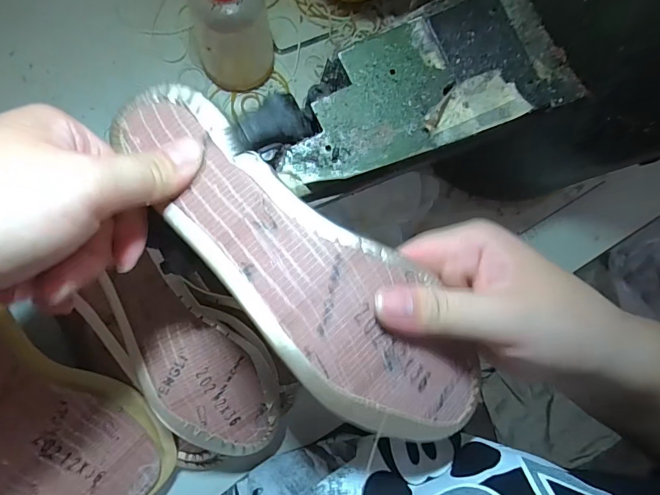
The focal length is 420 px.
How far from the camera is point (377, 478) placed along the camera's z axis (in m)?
0.244

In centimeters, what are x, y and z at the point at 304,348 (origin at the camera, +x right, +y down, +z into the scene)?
(-1.1, 4.3, 17.8)

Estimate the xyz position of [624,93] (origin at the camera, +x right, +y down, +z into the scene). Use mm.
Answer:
(159, -83, 225)

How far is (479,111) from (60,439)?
332 mm

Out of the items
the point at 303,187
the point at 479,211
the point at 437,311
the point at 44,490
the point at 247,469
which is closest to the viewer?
the point at 437,311

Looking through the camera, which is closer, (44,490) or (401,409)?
(401,409)

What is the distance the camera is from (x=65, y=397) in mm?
279

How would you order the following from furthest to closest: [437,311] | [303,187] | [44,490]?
[44,490], [303,187], [437,311]

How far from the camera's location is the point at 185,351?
291 mm

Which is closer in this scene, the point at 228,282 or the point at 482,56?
the point at 228,282

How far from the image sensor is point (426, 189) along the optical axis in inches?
15.80

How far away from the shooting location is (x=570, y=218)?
439 mm

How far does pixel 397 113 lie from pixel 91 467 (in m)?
0.308

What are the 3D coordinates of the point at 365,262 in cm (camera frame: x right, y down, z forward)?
(1.6, 0.7, 18.9)

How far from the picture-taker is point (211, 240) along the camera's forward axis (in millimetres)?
186

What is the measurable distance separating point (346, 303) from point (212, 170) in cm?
8.7

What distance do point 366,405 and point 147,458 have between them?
0.217m

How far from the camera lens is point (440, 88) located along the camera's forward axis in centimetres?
22.0

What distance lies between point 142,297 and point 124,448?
0.363ft

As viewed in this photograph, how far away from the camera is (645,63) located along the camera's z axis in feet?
0.681

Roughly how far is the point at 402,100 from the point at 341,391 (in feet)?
0.486

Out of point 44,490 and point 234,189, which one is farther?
point 44,490

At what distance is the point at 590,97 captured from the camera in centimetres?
23.5
